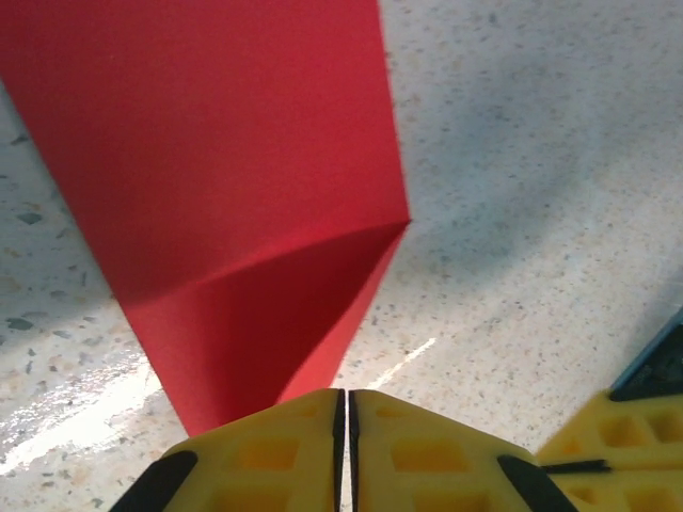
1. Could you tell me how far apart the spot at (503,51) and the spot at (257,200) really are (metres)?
Around 0.124m.
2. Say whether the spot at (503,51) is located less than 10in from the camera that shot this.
Yes.
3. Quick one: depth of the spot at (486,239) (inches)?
Around 7.8in.
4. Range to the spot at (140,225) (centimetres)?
Around 11.1cm.
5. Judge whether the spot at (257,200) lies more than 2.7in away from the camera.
Yes.
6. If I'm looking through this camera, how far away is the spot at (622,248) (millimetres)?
Around 287mm.
